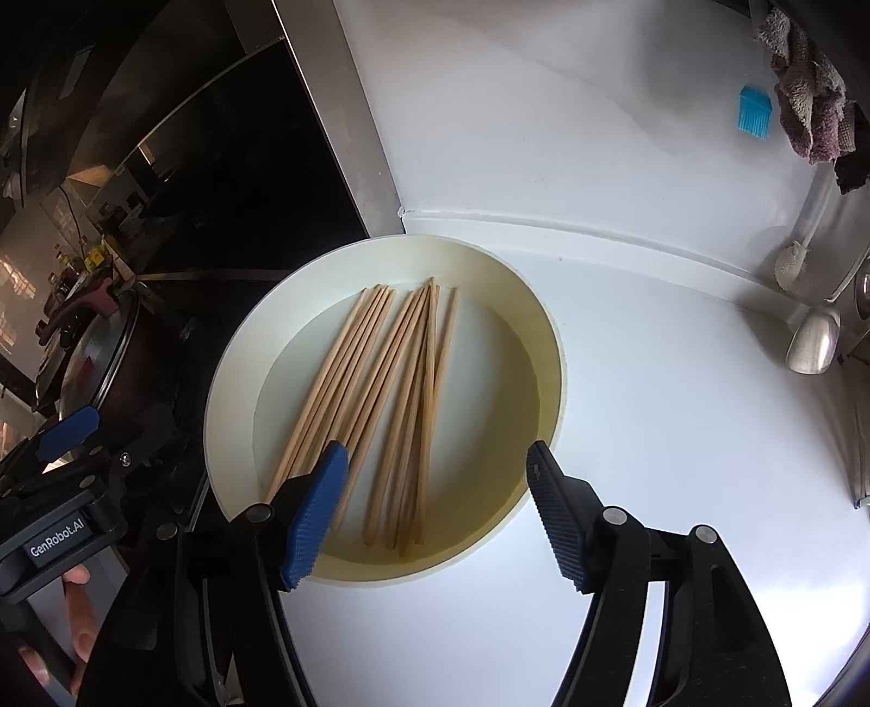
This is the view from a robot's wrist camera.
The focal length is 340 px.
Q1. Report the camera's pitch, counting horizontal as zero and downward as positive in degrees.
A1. 56°

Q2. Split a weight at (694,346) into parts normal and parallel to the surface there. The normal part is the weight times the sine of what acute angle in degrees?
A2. 90°

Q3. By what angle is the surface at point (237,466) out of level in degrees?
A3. 83°

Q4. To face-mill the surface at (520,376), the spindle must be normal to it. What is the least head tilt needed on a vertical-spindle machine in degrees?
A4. 2°

